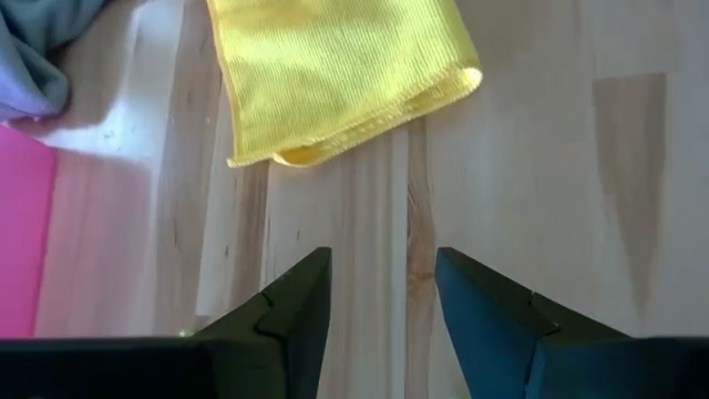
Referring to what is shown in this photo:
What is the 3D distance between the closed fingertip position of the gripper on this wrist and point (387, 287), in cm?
9.1

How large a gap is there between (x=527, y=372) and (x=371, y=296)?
0.459ft

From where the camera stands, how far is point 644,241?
0.167 m

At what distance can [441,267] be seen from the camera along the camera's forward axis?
102 mm

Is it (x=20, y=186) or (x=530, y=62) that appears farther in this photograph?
(x=20, y=186)

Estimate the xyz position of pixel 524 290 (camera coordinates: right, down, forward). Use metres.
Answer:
(0.036, 0.019, 0.076)

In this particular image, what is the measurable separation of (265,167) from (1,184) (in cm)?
19.6

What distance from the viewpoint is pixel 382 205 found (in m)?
0.206

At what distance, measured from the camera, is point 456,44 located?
18.6 cm

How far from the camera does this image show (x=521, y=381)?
6.3 centimetres

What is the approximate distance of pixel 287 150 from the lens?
22.0 centimetres

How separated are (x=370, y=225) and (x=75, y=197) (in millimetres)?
238

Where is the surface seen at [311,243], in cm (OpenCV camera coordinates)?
(-2.7, 2.4, 21.4)

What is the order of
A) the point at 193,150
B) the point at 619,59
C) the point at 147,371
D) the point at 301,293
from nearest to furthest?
the point at 147,371
the point at 301,293
the point at 619,59
the point at 193,150

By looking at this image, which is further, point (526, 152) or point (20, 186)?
point (20, 186)

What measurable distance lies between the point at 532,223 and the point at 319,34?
16.6cm

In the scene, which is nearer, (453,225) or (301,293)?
(301,293)

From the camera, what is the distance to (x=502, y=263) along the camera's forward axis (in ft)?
0.600

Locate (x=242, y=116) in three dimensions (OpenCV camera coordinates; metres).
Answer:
(-0.074, -0.055, 0.231)

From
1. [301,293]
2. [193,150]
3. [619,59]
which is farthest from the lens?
[193,150]

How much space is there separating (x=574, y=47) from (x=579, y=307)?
0.137m

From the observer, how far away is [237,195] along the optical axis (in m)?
0.236

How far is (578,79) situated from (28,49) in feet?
1.323

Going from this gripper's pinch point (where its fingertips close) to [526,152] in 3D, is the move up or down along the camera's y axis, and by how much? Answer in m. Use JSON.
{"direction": "up", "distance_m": 0.046}

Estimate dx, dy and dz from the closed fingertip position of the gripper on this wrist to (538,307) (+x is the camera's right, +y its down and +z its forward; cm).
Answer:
(2.5, 0.1, -4.1)

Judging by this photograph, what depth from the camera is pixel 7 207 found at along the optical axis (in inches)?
10.08

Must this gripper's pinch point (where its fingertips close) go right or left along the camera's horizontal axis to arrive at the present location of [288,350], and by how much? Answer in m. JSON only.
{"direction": "left", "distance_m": 0.022}
